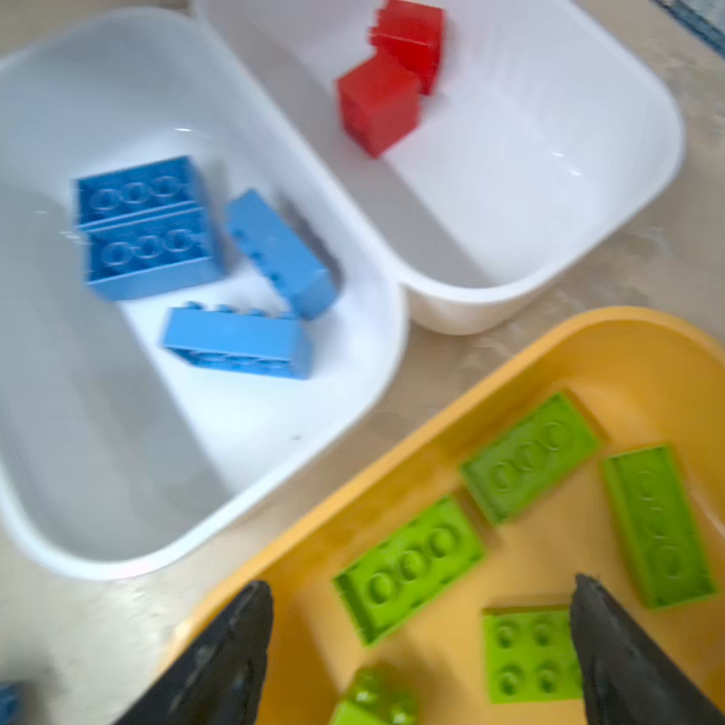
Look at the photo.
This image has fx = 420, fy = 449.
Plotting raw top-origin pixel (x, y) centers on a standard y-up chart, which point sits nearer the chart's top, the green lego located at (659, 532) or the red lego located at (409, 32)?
the green lego
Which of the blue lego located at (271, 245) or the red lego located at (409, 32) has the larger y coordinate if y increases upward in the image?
the red lego
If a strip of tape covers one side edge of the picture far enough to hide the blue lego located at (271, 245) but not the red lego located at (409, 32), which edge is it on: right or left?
left
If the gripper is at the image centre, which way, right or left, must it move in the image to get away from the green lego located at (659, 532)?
left
